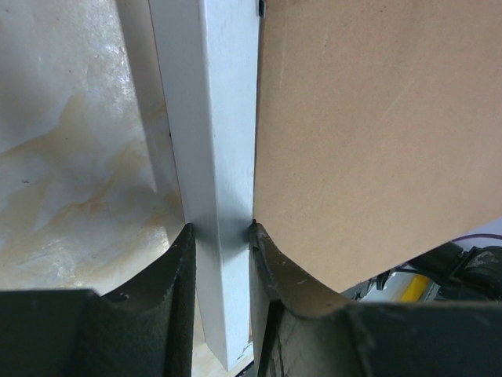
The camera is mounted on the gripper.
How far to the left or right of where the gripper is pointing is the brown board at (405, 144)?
122 mm right, approximately.
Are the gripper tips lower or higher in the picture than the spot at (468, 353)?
The gripper tips are higher in the picture.
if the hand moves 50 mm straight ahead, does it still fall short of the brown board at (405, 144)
Yes.
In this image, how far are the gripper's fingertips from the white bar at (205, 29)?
roughly 88 mm
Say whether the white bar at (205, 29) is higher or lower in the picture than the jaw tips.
The white bar at (205, 29) is higher in the picture.
